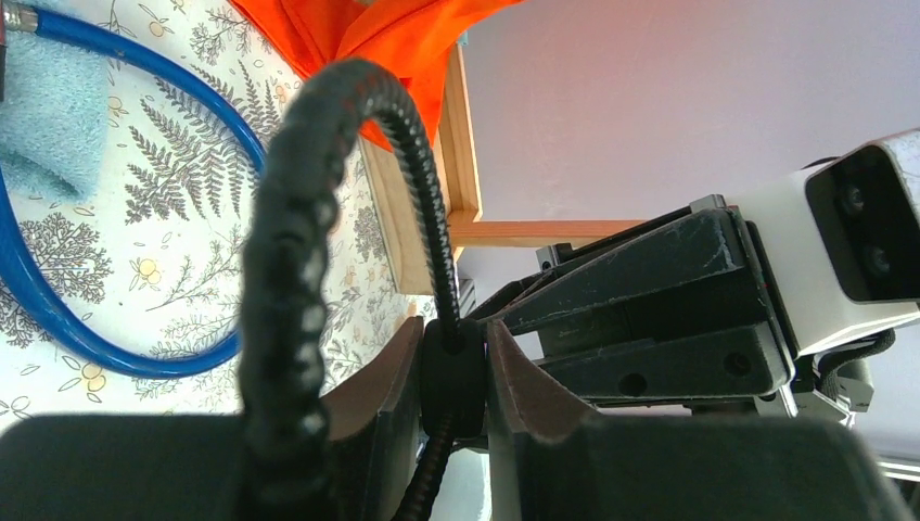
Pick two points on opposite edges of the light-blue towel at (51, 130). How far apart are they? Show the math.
Physical size ~ 7.0 cm
Endpoints: (45, 198), (61, 43)
Apparent size = sqrt((61 - 45)**2 + (198 - 43)**2) = 156 px
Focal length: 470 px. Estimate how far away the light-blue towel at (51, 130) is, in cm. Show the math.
Distance = focal length * physical size / apparent size = 470 * 7.0 / 156 = 21.1 cm
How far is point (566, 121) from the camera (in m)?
0.729
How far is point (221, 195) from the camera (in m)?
0.319
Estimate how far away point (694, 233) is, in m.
0.152
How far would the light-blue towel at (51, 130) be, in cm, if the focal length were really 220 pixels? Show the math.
Distance = focal length * physical size / apparent size = 220 * 7.0 / 156 = 9.9 cm
